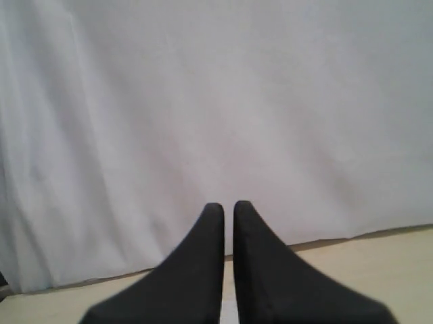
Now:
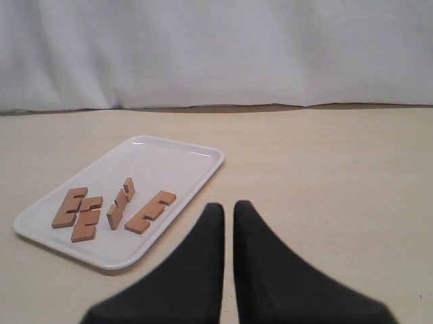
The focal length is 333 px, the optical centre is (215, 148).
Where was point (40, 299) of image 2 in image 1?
out of view
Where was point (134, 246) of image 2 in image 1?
out of view
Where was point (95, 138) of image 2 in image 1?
hidden
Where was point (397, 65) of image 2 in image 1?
[425, 190]
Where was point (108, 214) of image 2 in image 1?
out of view
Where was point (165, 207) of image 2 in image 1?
out of view
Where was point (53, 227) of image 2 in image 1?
out of view
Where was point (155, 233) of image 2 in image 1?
out of view
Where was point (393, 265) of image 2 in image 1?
out of view
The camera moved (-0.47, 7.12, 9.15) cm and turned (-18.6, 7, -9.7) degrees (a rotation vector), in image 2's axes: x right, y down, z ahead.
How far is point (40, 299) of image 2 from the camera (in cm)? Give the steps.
In image 1: out of view, so can't triangulate
Estimated depth ≈ 33.8 cm
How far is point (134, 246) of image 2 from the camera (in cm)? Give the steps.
In image 1: out of view, so can't triangulate
Estimated depth ≈ 38.6 cm
